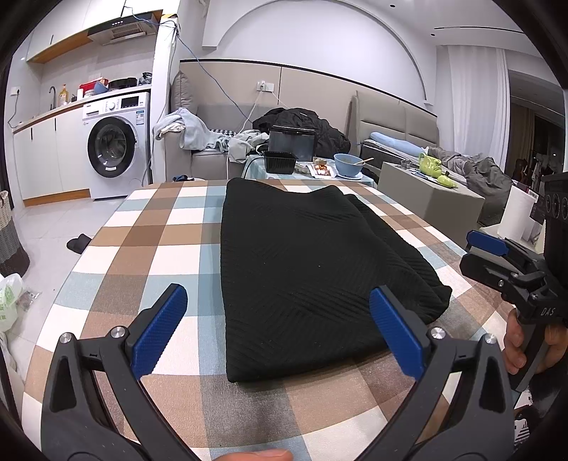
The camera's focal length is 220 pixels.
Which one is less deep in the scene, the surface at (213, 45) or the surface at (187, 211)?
The surface at (187, 211).
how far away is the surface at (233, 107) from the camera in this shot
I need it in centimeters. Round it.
221 centimeters.
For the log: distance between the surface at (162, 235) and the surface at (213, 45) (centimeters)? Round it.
277 centimeters.
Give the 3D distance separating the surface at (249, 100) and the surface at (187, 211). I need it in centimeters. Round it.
248 centimeters.
